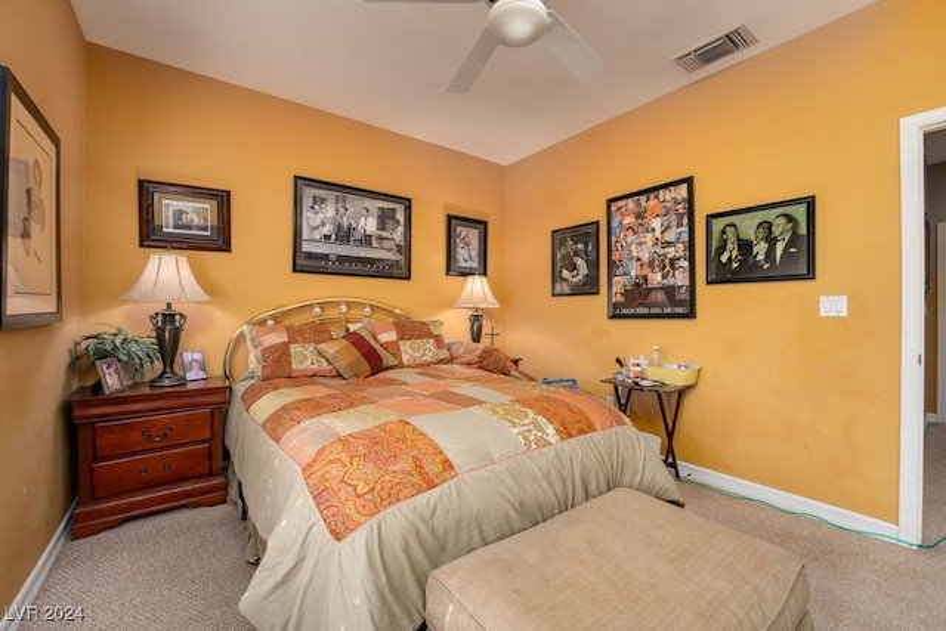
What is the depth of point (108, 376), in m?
2.225
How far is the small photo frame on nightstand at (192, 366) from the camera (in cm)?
272.5
